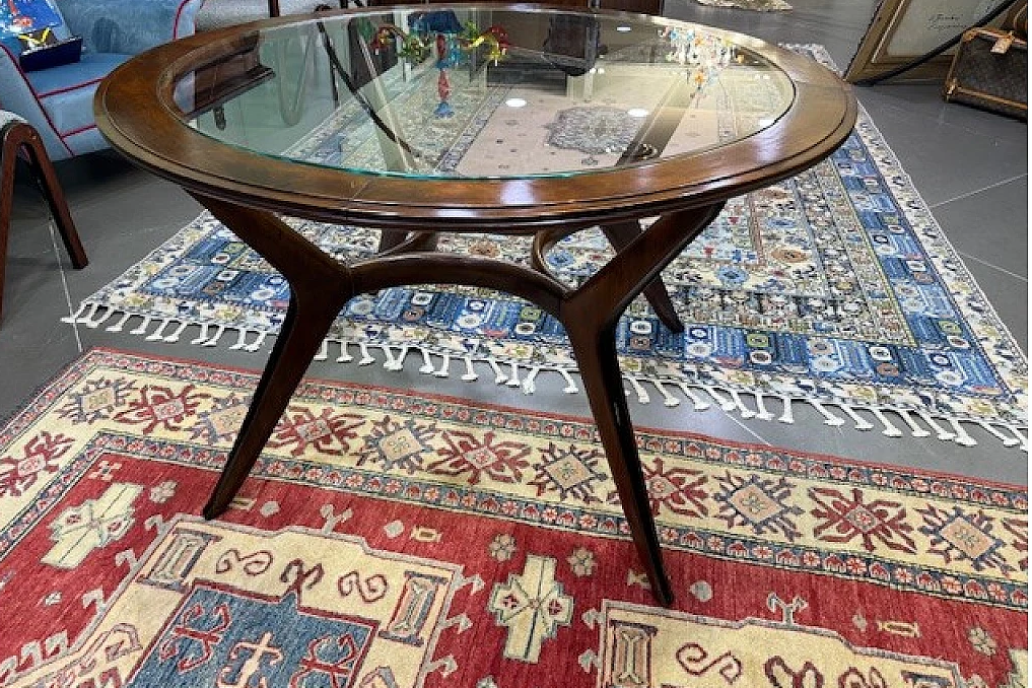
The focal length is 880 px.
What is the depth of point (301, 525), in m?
1.432
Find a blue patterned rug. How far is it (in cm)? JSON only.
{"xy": [735, 293], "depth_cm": 203.1}
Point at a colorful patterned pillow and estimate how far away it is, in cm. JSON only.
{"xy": [26, 11], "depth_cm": 226.4}
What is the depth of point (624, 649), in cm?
128.2
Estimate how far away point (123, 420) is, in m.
1.613
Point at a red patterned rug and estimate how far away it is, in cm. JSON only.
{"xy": [472, 567], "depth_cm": 137.6}
